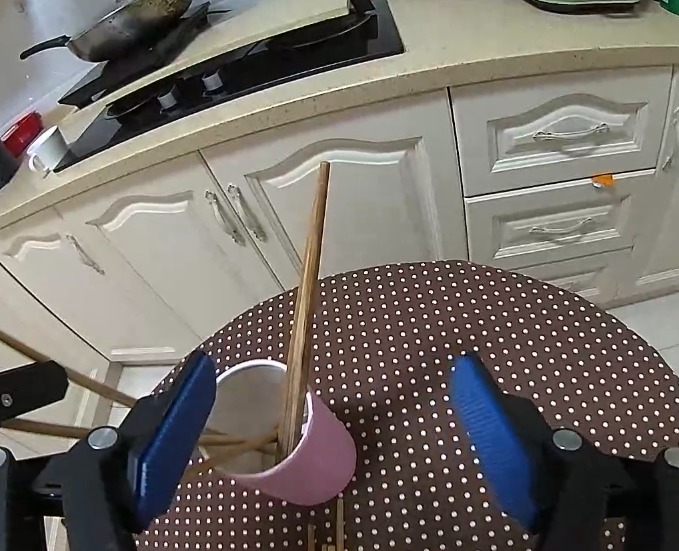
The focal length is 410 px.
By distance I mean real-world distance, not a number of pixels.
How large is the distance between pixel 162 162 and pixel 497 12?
637mm

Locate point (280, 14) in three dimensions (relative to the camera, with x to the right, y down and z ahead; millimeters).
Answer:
(-104, -459, 617)

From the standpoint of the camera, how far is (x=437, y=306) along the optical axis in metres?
0.369

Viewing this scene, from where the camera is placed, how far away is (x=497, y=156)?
0.603 meters

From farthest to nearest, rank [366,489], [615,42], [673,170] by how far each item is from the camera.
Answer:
1. [673,170]
2. [615,42]
3. [366,489]

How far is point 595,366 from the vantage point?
0.927ft

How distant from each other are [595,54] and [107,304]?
120.1cm

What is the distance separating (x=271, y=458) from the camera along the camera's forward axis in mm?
256

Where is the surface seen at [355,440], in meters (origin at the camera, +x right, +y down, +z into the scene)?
(0.013, 0.133, 0.312)

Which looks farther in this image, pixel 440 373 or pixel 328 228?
pixel 328 228

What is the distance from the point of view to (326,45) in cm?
63.1

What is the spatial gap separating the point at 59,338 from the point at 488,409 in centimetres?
133.7

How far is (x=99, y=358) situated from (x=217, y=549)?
1196mm

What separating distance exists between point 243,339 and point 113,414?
1.152 metres

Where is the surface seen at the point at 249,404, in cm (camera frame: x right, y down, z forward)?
(-6.1, 8.9, 26.8)

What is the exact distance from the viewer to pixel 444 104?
53.6 cm

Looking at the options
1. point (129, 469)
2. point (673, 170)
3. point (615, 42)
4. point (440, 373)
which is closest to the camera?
point (129, 469)

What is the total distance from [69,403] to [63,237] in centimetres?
60.6

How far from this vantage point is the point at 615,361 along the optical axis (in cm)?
27.7

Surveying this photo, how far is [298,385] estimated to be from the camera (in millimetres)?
227

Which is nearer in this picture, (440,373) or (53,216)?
(440,373)

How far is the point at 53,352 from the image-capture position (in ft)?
3.368

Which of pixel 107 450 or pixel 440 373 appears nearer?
pixel 107 450
